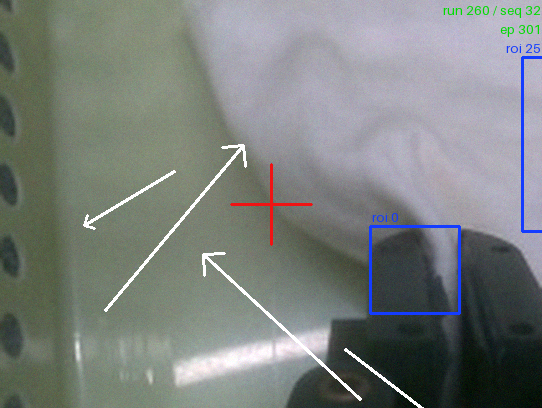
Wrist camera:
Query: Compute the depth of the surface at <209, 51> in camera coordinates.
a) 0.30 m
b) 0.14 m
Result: b
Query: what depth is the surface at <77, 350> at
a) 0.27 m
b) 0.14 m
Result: b
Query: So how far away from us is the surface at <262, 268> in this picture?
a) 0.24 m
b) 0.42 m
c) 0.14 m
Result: c
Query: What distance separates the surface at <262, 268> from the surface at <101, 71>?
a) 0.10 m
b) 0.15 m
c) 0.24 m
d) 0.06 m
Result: d
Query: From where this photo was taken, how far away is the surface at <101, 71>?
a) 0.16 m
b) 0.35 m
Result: a
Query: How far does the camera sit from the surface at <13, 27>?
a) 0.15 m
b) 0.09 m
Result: a
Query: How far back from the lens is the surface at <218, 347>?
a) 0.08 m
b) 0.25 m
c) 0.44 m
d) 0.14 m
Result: d
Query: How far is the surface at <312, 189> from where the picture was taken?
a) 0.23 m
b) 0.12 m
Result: b
